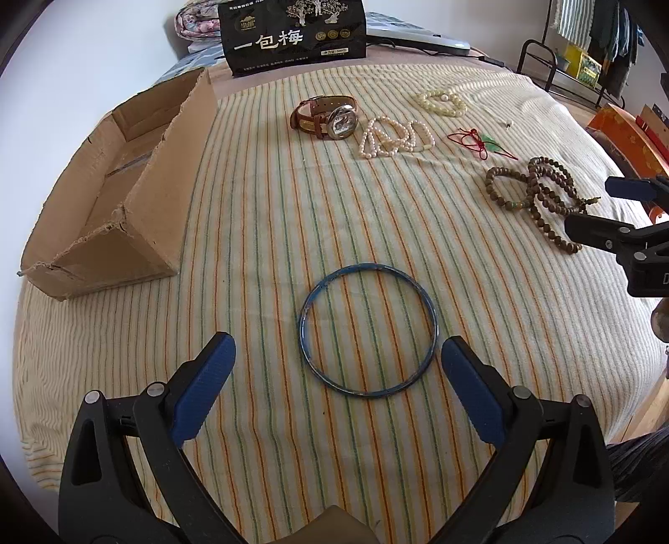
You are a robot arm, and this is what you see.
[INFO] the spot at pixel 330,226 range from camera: 0.16 meters
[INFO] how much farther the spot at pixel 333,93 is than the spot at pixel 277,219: 0.09 meters
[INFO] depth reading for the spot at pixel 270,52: 0.30 meters
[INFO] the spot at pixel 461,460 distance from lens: 0.09 meters
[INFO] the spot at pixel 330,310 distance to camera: 0.13 meters
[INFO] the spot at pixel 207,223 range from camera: 0.17 meters
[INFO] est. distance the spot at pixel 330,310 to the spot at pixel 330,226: 0.05 meters
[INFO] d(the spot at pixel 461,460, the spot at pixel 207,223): 0.21 meters
